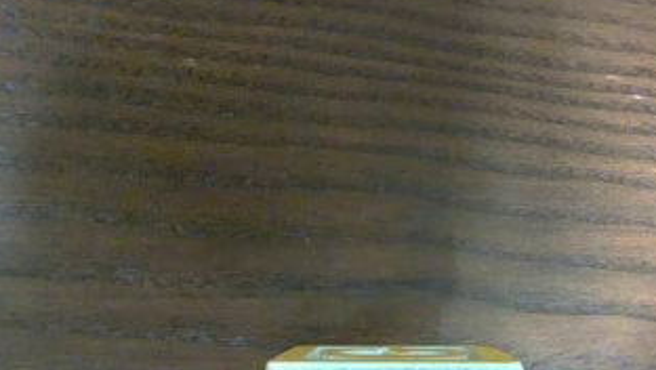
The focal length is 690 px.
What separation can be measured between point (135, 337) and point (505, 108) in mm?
71

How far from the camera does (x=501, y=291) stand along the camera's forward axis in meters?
0.12

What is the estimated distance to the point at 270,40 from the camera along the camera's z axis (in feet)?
0.35

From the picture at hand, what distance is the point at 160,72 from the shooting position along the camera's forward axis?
0.10 metres

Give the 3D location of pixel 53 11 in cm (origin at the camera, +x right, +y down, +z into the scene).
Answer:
(-3.9, -2.5, 10.2)

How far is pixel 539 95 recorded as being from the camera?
117mm

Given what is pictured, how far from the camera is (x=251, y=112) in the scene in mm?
108

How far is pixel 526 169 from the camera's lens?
118mm

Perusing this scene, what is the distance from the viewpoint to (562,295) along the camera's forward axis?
121 millimetres

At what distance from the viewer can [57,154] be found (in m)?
0.10

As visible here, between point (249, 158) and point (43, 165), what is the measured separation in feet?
0.10

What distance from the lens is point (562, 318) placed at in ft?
0.40

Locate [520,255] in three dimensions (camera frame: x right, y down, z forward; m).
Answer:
(0.034, 0.013, 0.119)

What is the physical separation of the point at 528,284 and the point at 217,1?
0.07 meters

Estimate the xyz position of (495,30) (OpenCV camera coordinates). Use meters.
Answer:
(0.028, -0.026, 0.115)

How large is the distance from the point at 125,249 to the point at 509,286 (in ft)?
0.21

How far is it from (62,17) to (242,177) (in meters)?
0.03

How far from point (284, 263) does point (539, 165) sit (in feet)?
0.16
